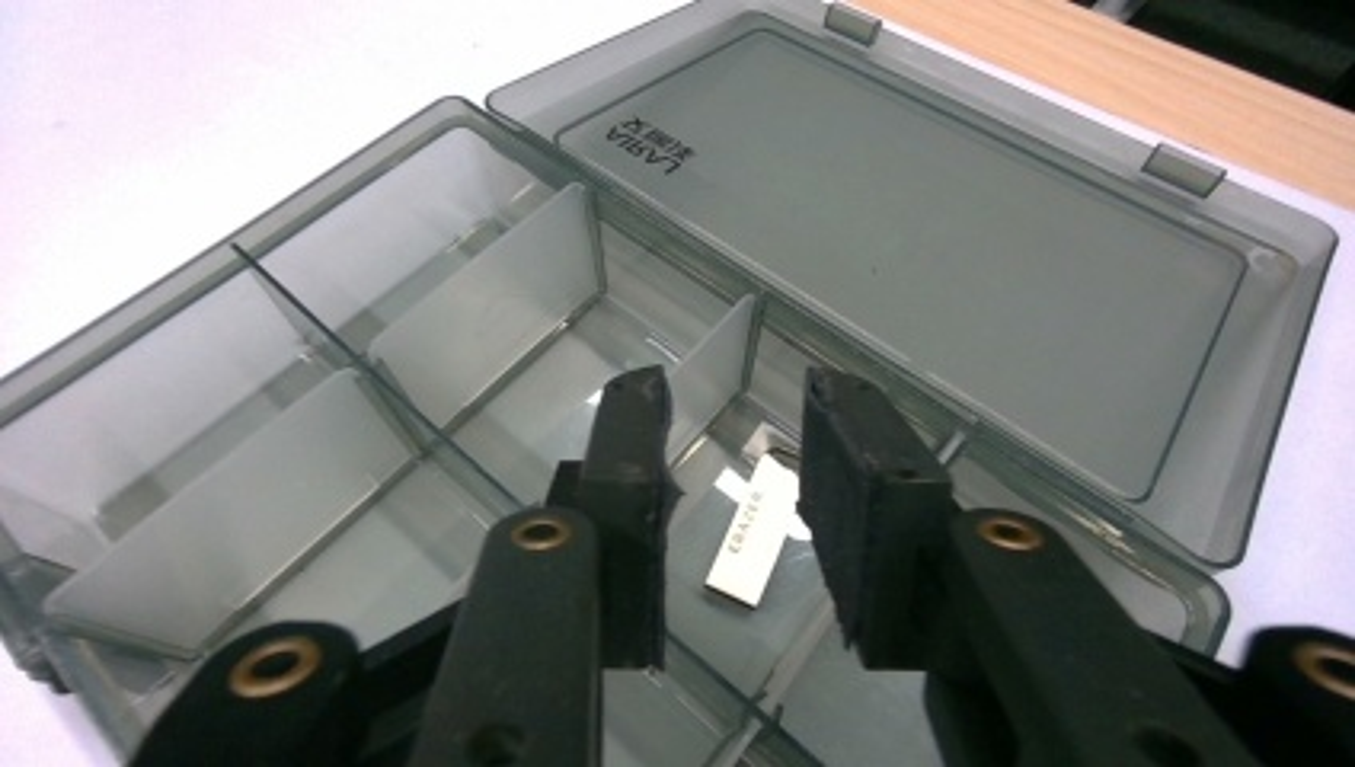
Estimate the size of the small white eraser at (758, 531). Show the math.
True size ~ 3.3 cm
Endpoints: (729, 595), (788, 468)
Size in pixels = sqrt((788 - 729)**2 + (595 - 468)**2) = 140 px
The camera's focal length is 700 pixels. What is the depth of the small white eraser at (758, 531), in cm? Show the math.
Depth = focal length * true size / size in pixels = 700 * 3.3 / 140 = 16.5 cm
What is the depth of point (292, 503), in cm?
14.1
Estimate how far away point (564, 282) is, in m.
0.174
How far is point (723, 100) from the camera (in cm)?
22.2
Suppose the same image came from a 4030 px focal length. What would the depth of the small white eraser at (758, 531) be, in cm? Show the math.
Depth = focal length * true size / size in pixels = 4030 * 3.3 / 140 = 95.0 cm
